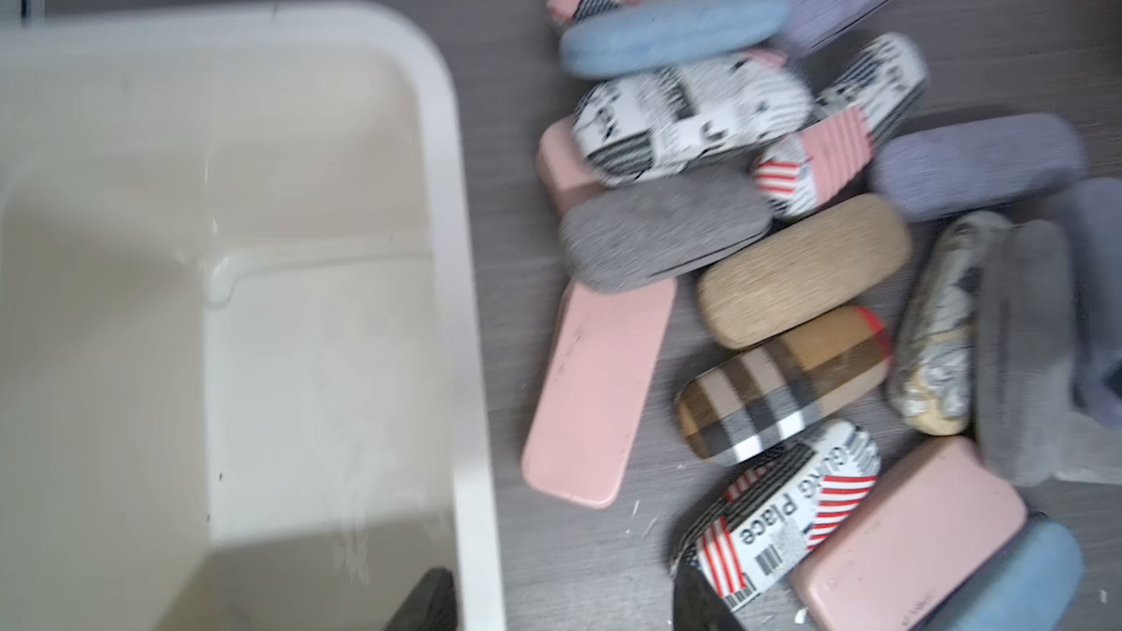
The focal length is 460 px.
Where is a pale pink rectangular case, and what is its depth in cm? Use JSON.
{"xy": [940, 513], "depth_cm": 31.6}
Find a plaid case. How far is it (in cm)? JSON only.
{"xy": [790, 381], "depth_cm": 30.3}
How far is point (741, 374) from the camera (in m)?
0.307
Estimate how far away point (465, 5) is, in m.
0.355
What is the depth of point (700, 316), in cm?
34.1
